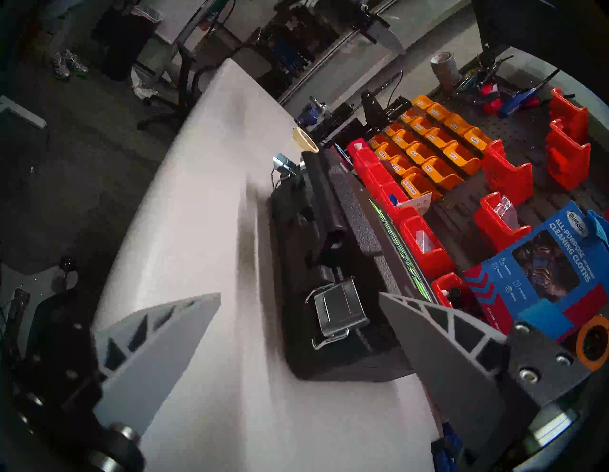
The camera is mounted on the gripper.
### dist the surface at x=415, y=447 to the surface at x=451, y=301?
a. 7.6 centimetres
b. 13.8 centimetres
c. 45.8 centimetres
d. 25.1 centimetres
d

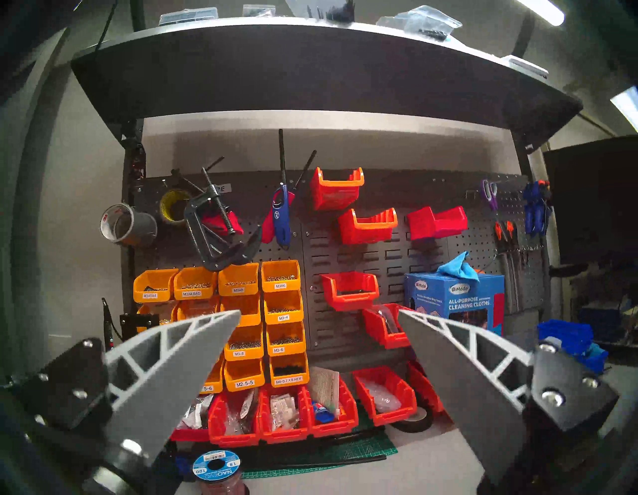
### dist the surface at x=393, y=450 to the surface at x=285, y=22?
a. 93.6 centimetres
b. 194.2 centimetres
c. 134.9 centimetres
a

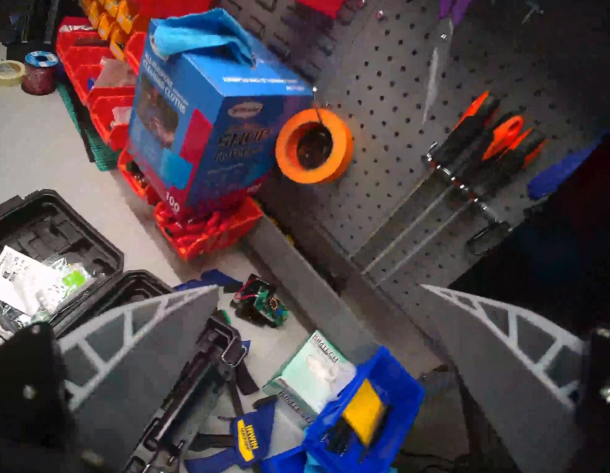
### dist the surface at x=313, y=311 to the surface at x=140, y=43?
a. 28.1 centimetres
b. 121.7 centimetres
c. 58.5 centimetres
c

